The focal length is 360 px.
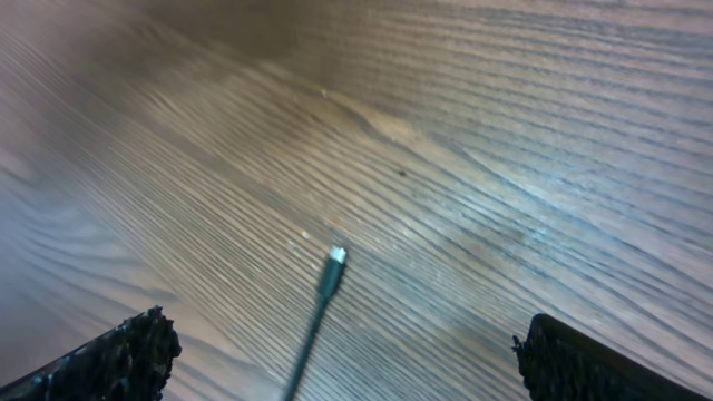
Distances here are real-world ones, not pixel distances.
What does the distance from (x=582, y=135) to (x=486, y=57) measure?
0.213ft

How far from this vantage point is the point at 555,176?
0.579 ft

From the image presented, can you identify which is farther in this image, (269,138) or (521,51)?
(269,138)

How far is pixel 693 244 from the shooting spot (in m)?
0.15

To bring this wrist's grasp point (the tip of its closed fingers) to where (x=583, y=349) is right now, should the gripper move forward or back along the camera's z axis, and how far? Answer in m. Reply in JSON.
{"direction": "back", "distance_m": 0.022}

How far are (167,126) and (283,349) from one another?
0.587 feet

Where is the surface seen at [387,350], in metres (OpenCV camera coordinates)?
(0.017, 0.078, 0.187)

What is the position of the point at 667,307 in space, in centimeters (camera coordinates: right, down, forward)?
(13.4, 4.7, 15.3)

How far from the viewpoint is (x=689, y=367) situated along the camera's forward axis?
148 mm

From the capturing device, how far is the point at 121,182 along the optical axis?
0.881 feet

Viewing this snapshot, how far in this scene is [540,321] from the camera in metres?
0.09

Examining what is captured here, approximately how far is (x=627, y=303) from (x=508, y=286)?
49 mm

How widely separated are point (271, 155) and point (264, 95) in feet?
0.14

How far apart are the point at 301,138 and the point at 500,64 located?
0.399ft

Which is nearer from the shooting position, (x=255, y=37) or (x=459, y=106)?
(x=459, y=106)

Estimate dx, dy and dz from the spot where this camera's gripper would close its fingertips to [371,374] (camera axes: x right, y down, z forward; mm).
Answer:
(9, 57, 92)

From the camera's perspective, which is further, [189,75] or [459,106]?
[189,75]

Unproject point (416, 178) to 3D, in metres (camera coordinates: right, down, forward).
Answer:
(0.034, -0.011, 0.198)

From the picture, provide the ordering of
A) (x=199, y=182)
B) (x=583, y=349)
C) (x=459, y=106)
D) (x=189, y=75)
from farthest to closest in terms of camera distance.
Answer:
(x=189, y=75) > (x=199, y=182) > (x=459, y=106) > (x=583, y=349)

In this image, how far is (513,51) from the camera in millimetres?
194

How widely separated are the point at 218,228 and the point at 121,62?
6.94 inches

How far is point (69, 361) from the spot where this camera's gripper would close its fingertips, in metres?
0.06

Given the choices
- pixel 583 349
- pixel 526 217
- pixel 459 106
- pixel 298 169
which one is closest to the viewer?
pixel 583 349

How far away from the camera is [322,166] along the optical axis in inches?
8.56

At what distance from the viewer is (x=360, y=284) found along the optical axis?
197 mm

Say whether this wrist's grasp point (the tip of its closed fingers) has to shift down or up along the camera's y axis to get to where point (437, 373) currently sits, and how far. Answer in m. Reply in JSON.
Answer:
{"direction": "down", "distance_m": 0.051}

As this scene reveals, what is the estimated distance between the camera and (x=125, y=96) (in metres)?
0.28
